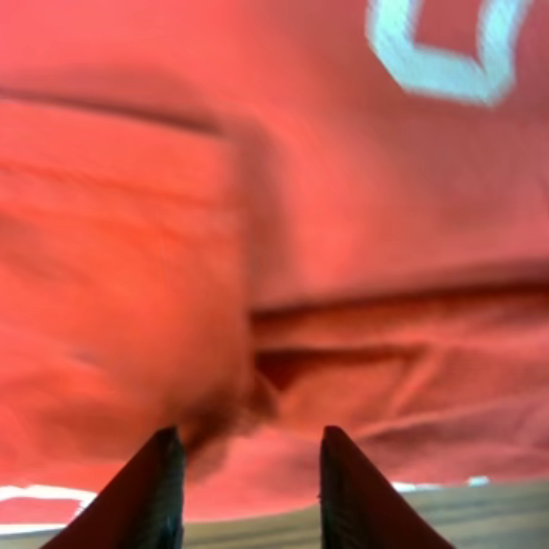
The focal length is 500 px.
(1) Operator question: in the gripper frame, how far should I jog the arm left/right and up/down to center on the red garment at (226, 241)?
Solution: left by 5mm / up by 35mm
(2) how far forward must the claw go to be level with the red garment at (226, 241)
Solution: 20mm
